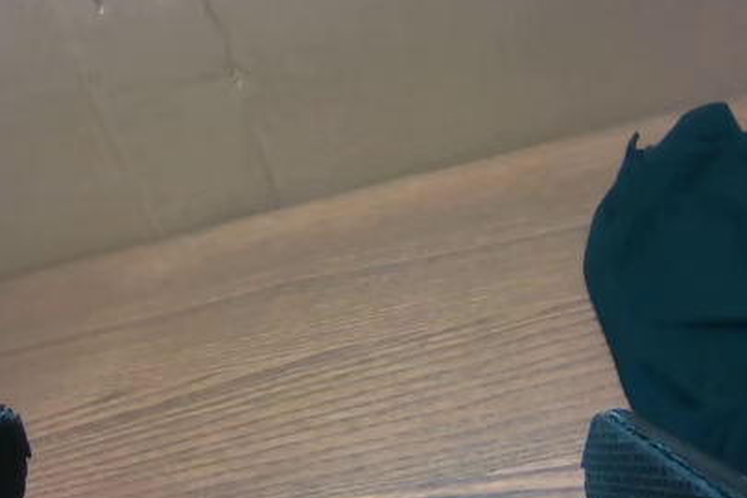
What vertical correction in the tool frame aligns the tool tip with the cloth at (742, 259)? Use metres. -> down 0.099
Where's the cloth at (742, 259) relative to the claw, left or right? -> right
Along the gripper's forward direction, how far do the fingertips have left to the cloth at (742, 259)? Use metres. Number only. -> 0.247
